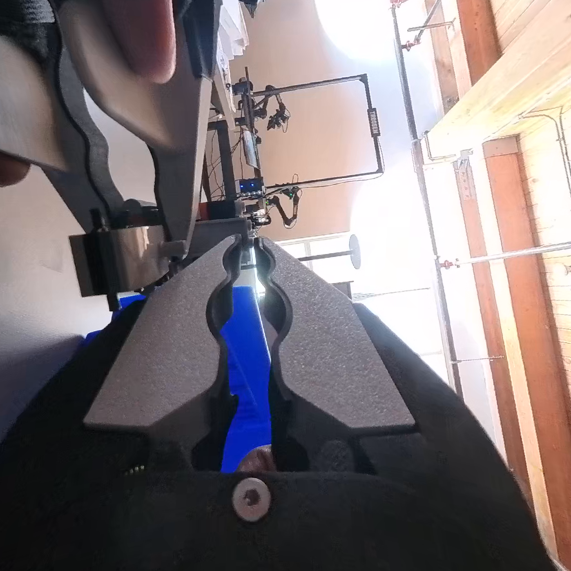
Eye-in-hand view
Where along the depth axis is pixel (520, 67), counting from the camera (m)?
2.385 m
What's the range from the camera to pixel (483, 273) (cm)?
385.3 cm
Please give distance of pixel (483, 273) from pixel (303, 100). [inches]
112.1 in
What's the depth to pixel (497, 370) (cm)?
386.6 cm
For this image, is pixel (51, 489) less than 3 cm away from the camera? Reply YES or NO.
NO
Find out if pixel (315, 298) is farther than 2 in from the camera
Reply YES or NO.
YES
